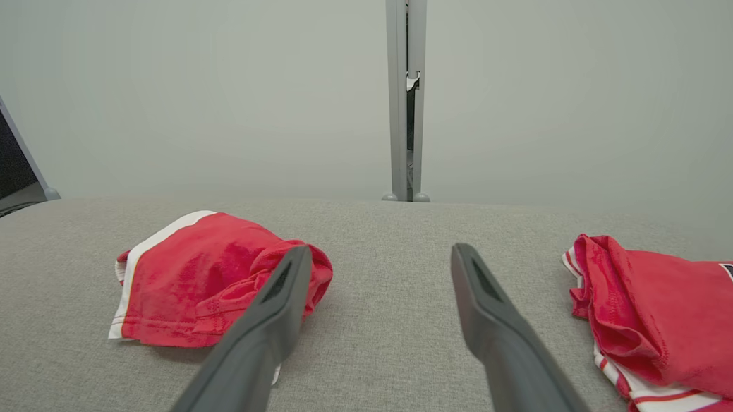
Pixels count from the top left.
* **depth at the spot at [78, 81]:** 32.0 in
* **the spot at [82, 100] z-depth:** 32.9 in
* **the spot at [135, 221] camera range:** 19.2 in
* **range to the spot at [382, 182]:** 31.7 in
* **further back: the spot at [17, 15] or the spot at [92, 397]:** the spot at [17, 15]
